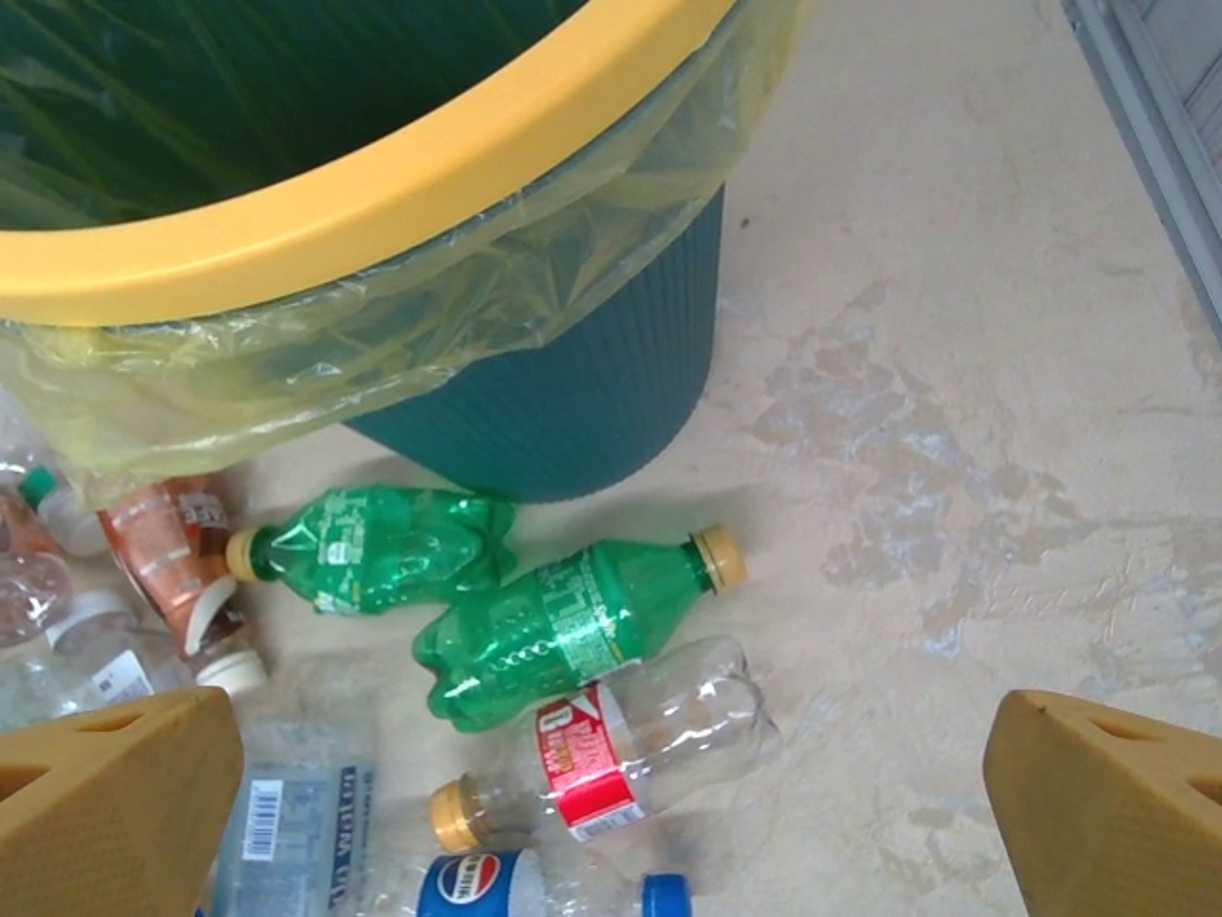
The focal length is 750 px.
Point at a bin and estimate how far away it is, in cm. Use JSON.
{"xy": [478, 285], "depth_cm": 16.9}
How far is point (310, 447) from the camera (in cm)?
45.9
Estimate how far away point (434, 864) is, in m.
0.334
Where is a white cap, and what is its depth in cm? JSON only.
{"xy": [86, 606], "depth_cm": 40.7}
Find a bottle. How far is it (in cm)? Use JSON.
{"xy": [600, 610], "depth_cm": 33.5}
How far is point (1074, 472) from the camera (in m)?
0.376
